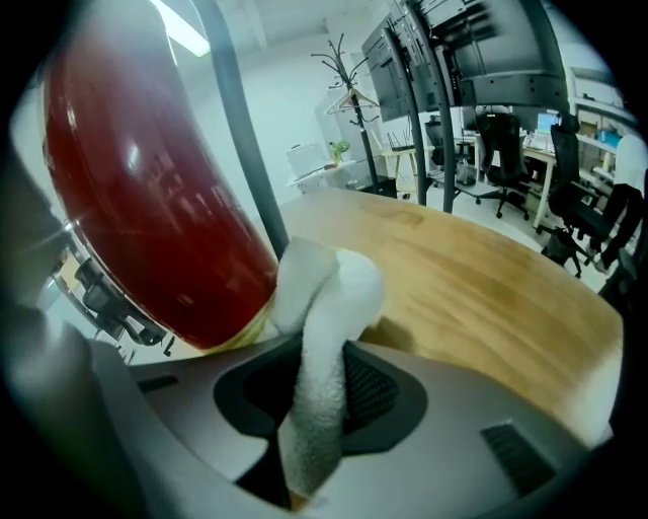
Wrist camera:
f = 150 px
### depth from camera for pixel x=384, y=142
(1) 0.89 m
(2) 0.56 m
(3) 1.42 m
(3)

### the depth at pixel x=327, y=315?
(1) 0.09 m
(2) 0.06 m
(1)

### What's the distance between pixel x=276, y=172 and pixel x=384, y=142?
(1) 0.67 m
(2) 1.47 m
(2)

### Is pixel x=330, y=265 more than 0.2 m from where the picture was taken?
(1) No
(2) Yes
(1)

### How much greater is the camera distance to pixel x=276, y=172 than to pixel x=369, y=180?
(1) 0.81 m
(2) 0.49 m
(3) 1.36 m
(2)

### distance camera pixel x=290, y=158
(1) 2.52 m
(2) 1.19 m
(2)

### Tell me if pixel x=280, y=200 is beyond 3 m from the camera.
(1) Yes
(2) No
(2)

